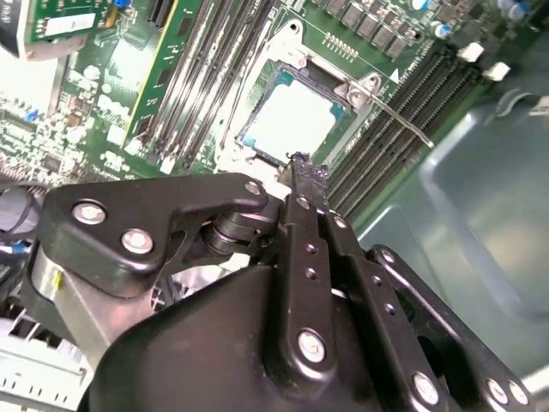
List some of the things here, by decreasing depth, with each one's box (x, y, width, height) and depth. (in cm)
- black RAM slot: [343, 74, 137, 146], 24.5 cm
- black RAM slot: [330, 71, 140, 142], 24.0 cm
- black RAM slot: [329, 64, 126, 145], 22.9 cm
- green motherboard: [0, 0, 544, 224], 20.3 cm
- black RAM slot: [329, 48, 120, 146], 19.5 cm
- white plastic connector: [483, 62, 27, 20], 18.1 cm
- blue capacitor: [431, 21, 21, 18], 18.1 cm
- white plastic connector: [457, 42, 28, 21], 17.6 cm
- green RAM module: [27, 0, 86, 42], 13.3 cm

